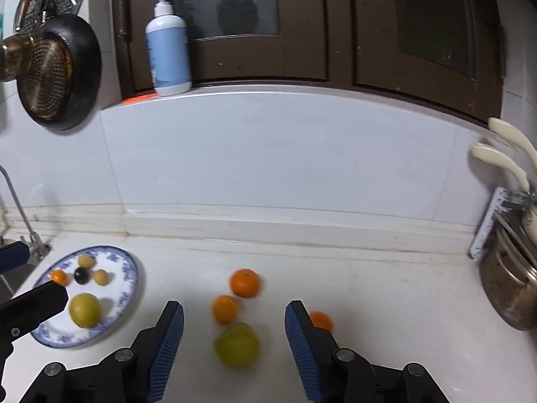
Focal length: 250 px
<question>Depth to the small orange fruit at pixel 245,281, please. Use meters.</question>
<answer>Around 0.326 meters</answer>
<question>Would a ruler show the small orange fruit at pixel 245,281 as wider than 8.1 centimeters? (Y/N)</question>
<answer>N</answer>
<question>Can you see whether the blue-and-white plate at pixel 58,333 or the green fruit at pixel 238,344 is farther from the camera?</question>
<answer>The blue-and-white plate</answer>
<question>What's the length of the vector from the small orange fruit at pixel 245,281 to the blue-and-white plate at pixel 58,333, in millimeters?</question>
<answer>Around 283 millimeters</answer>
